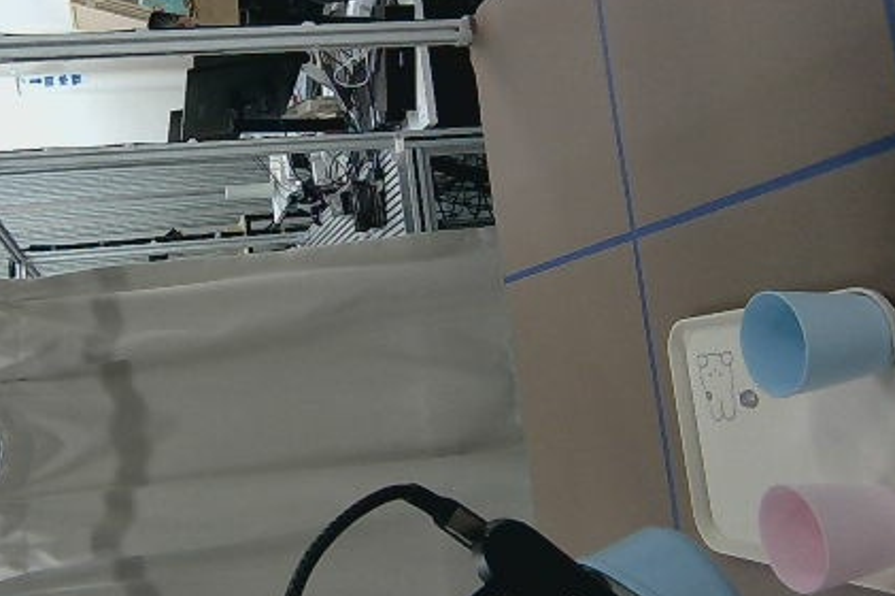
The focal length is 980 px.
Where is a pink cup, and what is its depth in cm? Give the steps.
Location: (828, 537)
Opposite edges: (837, 483), (842, 583)
Apparent size = √((842 - 837)² + (583 - 483)²) = 100 px
Physical size ≈ 6.9 cm
Distance from the camera = focal length · physical size / apparent size = 980 · 6.9 / 100 = 67.6 cm
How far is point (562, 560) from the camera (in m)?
0.359
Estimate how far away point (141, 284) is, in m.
1.957
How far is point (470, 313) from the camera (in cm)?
204.1
